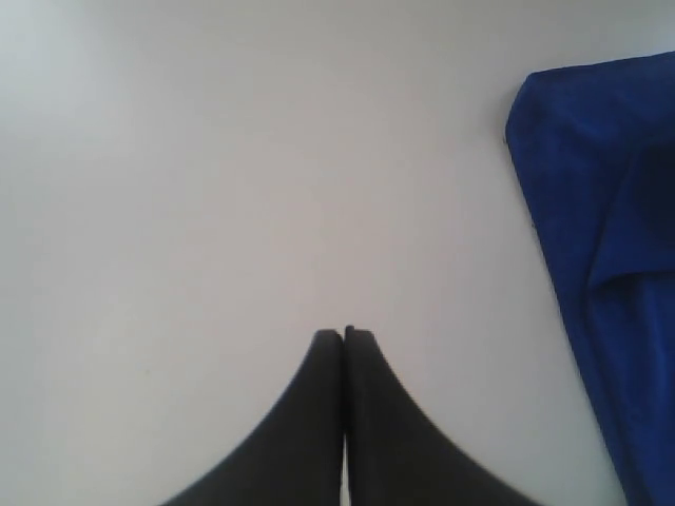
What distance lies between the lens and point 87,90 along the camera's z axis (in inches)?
14.54

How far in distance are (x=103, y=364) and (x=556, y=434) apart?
0.909ft

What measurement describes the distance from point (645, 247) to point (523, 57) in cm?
17.3

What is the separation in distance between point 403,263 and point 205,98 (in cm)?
18.5

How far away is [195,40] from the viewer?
39.2 cm

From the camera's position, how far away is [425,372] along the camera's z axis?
1.071 ft

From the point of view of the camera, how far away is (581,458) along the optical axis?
1.049 ft

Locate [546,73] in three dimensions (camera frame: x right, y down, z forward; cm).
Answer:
(15.9, -11.8, 39.5)

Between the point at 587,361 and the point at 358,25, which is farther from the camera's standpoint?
the point at 358,25

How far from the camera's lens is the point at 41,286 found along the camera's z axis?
0.321 m

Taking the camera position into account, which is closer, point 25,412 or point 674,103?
point 25,412

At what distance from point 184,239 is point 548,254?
0.243 m

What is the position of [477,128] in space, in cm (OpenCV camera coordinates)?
(10.6, -7.6, 39.2)

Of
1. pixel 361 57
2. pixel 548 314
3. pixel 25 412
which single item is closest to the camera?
pixel 25 412

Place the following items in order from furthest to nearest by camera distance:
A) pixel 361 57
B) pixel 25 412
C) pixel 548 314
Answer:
pixel 361 57 → pixel 548 314 → pixel 25 412

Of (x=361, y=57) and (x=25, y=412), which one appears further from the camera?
(x=361, y=57)

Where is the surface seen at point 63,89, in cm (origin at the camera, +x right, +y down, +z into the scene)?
(-19.1, -9.9, 36.8)

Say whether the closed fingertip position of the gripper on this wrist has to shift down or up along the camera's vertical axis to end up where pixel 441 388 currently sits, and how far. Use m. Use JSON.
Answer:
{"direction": "down", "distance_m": 0.067}

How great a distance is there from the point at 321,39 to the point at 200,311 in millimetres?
227

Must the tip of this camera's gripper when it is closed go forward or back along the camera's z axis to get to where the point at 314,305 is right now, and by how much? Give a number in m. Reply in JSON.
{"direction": "forward", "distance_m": 0.214}

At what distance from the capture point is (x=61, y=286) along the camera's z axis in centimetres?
32.2

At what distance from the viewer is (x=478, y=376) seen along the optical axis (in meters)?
0.329

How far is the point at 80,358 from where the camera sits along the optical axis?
309 millimetres

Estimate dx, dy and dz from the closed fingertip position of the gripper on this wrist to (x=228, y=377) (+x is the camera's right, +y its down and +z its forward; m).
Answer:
(-0.066, 0.058, 0.195)

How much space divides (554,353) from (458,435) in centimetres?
8.4

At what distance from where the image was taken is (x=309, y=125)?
37.8 cm

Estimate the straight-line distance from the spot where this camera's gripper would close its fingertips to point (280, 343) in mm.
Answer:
211
